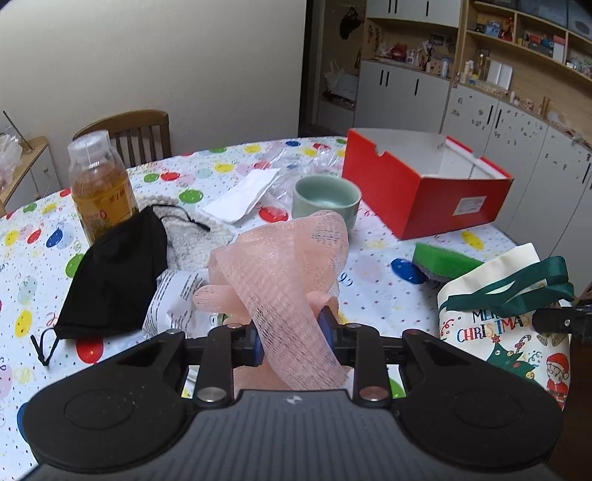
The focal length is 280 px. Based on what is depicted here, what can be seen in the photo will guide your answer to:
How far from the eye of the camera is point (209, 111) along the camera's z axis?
1141 mm

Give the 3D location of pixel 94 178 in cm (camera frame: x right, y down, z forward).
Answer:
(-17.7, -6.1, 19.5)

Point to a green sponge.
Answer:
(444, 261)

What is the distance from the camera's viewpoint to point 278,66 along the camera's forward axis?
3.824 feet

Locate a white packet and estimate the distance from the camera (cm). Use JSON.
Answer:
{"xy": [174, 300], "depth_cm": 22.8}

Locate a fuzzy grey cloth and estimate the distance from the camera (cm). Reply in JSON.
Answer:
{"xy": [189, 237], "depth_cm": 33.4}

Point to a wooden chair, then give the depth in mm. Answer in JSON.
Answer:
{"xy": [130, 133], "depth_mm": 967}

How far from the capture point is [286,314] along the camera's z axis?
11.4cm

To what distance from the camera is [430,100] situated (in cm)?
176.0

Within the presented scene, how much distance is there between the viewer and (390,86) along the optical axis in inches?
79.65

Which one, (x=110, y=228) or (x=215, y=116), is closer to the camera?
(x=110, y=228)

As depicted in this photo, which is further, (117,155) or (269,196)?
(269,196)

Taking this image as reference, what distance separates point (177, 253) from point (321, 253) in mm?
234

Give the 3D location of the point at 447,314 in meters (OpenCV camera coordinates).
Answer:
(0.148, 0.065, 0.231)

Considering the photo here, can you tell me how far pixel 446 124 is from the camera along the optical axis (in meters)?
1.73

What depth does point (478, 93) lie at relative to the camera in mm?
1392

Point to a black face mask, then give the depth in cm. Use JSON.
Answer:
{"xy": [111, 274], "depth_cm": 21.2}

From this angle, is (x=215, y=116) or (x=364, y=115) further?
(x=364, y=115)

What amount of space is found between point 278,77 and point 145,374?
4.741 ft

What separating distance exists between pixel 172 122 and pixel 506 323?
4.311 ft

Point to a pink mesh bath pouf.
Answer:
(285, 266)

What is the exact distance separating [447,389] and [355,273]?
28.3 centimetres

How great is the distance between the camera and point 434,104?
1.75 metres
